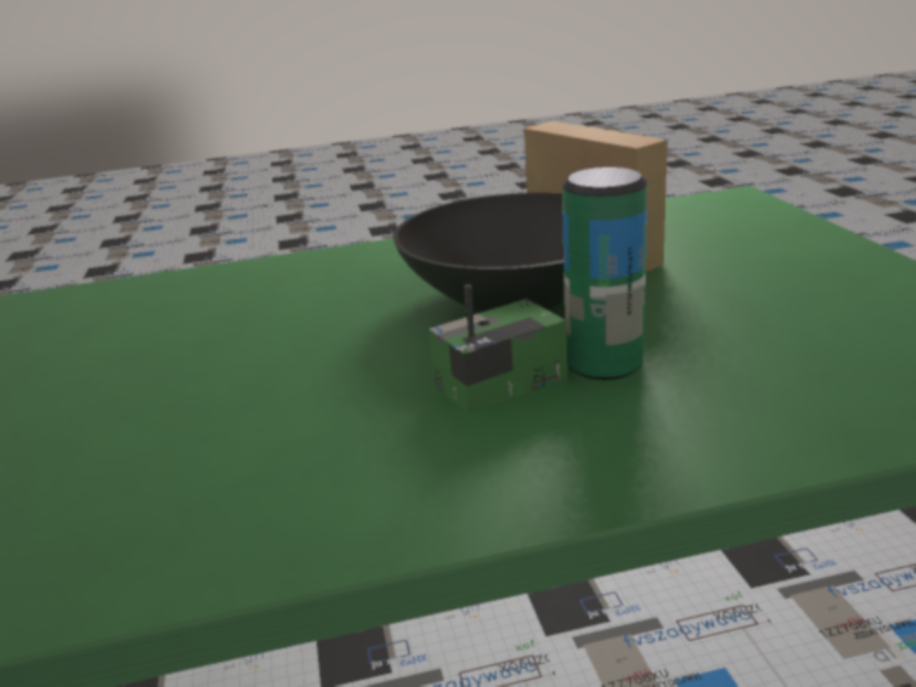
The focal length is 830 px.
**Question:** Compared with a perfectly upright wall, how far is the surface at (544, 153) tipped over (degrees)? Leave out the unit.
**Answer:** 0

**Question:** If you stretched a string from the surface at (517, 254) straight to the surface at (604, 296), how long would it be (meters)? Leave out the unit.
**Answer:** 0.227

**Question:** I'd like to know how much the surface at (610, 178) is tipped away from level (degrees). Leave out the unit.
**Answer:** 0

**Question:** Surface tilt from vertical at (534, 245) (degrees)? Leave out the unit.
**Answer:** 47

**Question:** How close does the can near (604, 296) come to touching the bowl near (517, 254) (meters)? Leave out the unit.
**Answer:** 0.021

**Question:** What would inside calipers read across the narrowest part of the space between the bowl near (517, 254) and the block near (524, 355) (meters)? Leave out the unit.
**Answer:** 0.017

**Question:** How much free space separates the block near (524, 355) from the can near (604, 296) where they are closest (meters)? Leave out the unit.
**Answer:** 0.005

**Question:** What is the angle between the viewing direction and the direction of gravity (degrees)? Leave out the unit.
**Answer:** 64

